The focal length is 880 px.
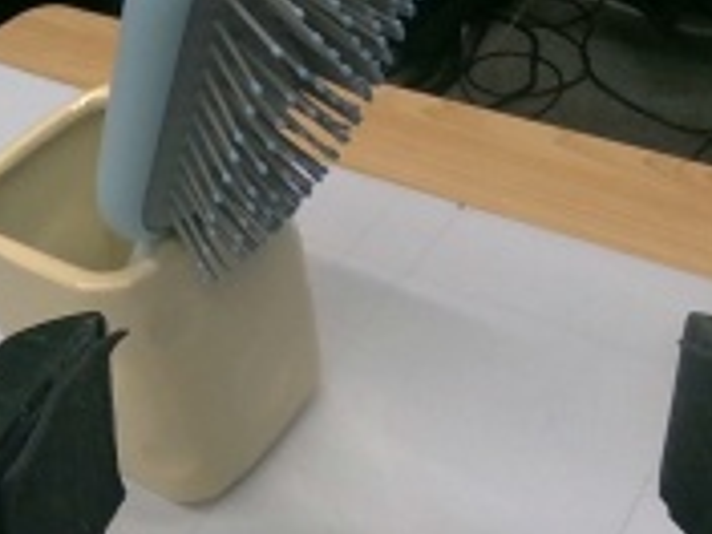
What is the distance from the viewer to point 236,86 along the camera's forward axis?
174 mm

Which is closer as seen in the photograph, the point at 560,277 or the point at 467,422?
the point at 467,422

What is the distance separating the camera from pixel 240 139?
182mm

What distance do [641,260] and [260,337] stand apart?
173 mm

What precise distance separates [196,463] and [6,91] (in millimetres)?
333

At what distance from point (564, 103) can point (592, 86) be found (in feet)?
0.24

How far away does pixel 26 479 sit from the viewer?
73 mm

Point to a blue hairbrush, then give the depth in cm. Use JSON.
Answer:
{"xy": [248, 38], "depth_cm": 17.0}

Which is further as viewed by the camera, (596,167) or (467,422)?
(596,167)

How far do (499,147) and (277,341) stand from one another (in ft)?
0.73

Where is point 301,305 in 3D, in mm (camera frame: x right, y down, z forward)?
(-18, 13, 288)

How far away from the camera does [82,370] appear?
0.09m

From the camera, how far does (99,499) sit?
0.305 ft

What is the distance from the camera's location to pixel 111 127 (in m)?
0.18

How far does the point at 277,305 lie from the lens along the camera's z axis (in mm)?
270

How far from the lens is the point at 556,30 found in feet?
5.96

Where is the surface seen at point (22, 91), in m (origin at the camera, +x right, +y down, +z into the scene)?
(-0.194, -0.101, 0.514)

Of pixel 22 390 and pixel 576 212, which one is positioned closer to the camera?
pixel 22 390
